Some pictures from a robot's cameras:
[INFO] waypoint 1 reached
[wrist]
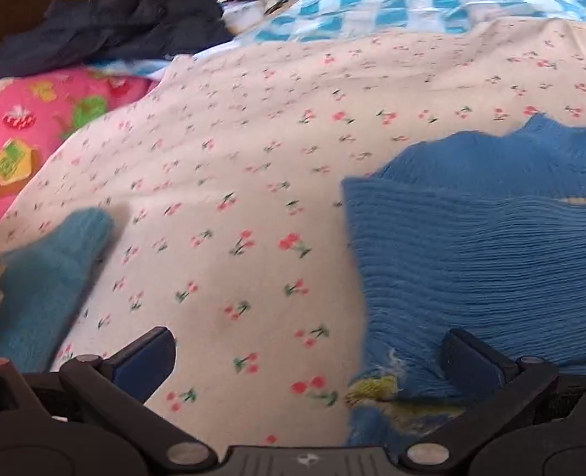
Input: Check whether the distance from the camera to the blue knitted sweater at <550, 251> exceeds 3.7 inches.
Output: Yes.
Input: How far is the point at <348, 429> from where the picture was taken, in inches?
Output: Approx. 5.4 inches.
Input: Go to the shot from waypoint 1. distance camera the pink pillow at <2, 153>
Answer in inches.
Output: Approx. 15.5 inches.
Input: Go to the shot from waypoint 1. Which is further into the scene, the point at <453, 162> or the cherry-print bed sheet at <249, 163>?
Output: The cherry-print bed sheet at <249, 163>.
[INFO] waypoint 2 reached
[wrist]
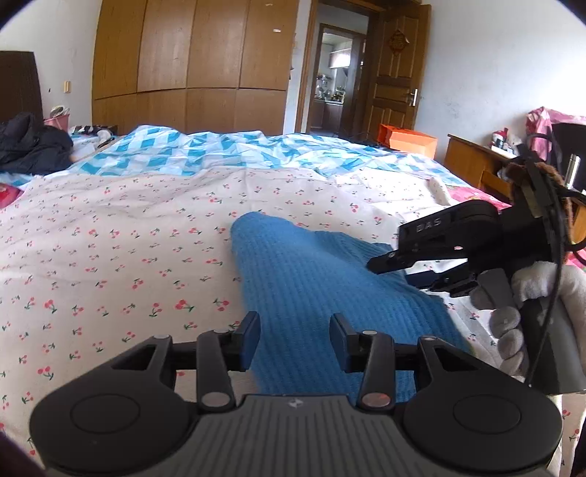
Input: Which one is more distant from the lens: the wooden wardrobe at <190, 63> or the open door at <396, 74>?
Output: The open door.
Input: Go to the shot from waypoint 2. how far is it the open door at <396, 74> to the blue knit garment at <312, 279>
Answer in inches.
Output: Approx. 115.0 inches.
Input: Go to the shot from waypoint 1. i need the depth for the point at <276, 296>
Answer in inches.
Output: Approx. 7.8 inches.
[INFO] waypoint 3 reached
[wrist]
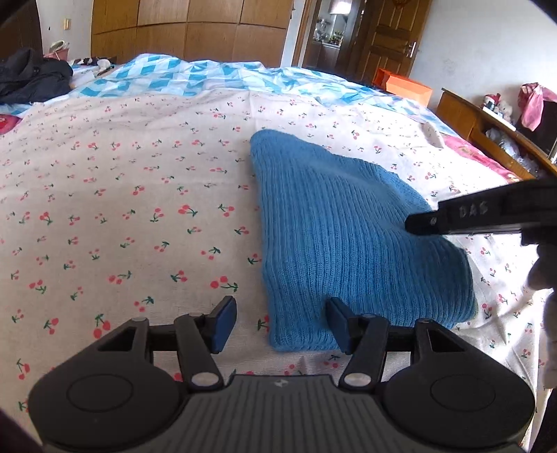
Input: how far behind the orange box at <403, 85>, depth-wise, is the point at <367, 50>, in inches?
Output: Approx. 51.5 inches.
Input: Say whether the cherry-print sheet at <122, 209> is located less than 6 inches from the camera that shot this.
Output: No.
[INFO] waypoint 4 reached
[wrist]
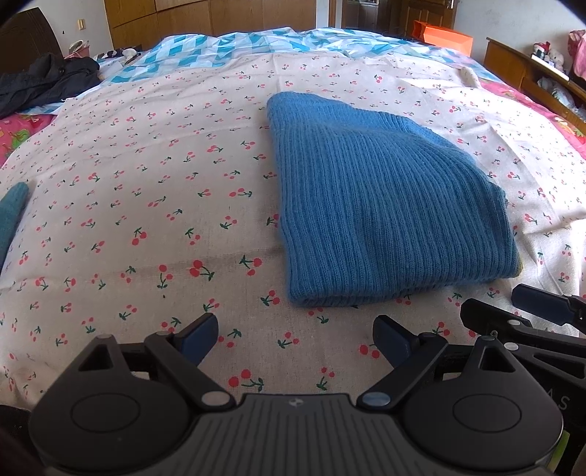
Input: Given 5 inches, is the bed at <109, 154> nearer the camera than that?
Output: No.
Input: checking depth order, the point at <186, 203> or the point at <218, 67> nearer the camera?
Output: The point at <186, 203>.
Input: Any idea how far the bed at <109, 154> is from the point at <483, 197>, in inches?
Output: Approx. 16.2 inches.
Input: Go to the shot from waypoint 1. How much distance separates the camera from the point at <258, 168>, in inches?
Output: Approx. 11.5 inches.
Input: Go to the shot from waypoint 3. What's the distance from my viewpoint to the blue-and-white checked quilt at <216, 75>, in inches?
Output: Approx. 25.7 inches.
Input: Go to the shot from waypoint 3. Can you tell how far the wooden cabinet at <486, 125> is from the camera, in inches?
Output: Approx. 41.2 inches.
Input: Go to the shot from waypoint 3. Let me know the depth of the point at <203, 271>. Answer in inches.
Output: Approx. 7.2 inches.
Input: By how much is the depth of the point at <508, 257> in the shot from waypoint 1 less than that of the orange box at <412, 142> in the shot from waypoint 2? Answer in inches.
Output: 38.4 inches.
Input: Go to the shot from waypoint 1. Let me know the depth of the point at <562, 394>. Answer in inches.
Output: Approx. 3.0 inches.
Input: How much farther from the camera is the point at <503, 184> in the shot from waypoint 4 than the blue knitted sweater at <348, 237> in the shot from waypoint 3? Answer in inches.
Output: 2.4 inches.
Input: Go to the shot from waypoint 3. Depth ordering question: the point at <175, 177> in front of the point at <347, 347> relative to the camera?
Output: No.
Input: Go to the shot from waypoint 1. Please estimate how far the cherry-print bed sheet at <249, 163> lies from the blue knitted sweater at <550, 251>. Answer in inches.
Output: Approx. 8.6 inches.
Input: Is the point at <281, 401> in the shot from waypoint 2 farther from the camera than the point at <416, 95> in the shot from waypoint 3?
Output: No.
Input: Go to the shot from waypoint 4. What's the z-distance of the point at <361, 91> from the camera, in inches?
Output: Approx. 14.7 inches.
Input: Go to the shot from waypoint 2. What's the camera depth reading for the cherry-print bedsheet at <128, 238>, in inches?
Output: Approx. 13.0 inches.
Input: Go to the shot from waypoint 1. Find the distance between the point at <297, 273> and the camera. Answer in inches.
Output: Approx. 8.1 inches.
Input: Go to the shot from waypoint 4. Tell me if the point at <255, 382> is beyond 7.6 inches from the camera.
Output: No.
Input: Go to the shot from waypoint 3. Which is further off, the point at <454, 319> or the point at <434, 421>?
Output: The point at <454, 319>.
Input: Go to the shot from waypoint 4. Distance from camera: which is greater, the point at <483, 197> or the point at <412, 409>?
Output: The point at <483, 197>.
